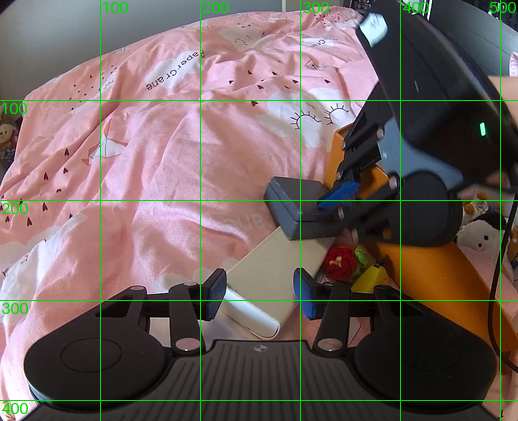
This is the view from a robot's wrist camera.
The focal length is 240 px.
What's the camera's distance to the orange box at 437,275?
about 185mm
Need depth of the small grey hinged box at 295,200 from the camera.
about 232mm
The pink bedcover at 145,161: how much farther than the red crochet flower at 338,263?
about 57mm
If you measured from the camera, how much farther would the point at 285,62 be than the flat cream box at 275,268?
about 324mm
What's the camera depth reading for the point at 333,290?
about 94mm
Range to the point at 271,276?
about 192mm
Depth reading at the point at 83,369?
about 40mm
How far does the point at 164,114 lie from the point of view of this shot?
about 353mm
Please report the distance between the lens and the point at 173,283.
about 176mm
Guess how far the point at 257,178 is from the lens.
about 289mm
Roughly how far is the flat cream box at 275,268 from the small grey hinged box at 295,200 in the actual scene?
about 71mm
